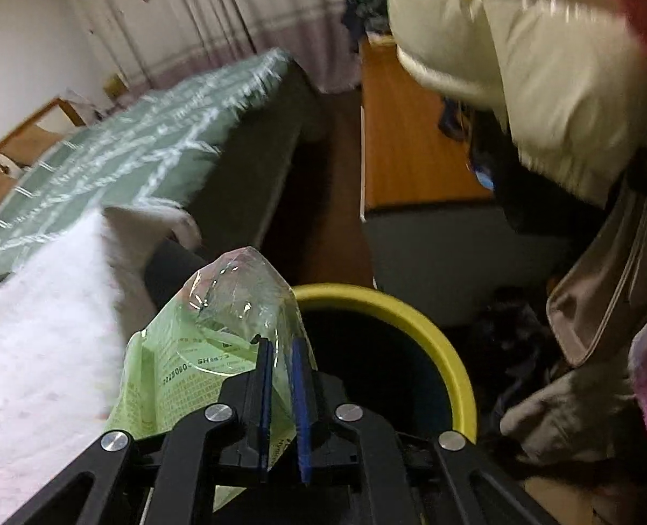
Would you say point (x=99, y=123) sits under 4 m away from the camera?
Answer: yes
I'd like the distance from the camera to point (x=56, y=400). In metres, please.
Answer: 0.19
What's the depth of point (x=321, y=34) in this frame, in metres?
Answer: 2.22
So how far away from us is point (x=316, y=237) in this picture, in metres?
Answer: 1.44
Say which is nearer to the lens: point (x=188, y=85) or point (x=408, y=156).
Answer: point (x=408, y=156)
Give me the depth of point (x=131, y=59). In metres, please.
Answer: 2.36
